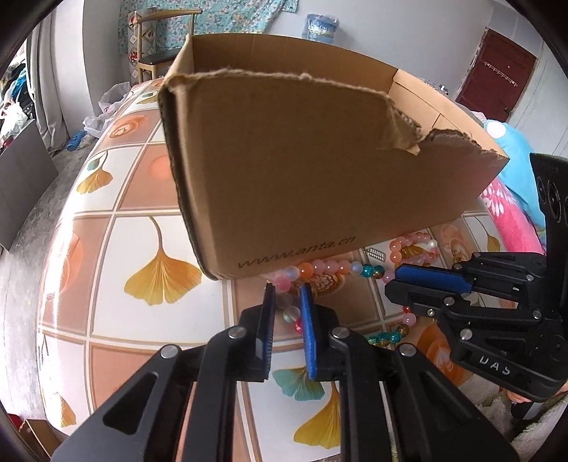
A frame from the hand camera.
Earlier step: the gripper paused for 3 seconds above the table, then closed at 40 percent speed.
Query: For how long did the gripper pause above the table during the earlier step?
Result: 3 seconds
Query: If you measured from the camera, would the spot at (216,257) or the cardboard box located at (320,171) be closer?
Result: the cardboard box located at (320,171)
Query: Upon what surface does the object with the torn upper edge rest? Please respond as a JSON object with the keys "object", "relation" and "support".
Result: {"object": "cardboard box", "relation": "on", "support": "tiled-pattern tabletop"}
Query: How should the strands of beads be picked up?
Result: Gently, without pulling or snagging them.
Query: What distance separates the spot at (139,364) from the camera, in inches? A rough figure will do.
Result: around 3 inches
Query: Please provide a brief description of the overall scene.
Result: The photo shows an indoor room in which a table with a tile and ginkgo-leaf pattern occupies the foreground. An open cardboard box and strands of colorful beads are on the table, with black gripper parts visible at the lower and right edges. A chair, a patterned curtain and a dark red door can be seen in the background.
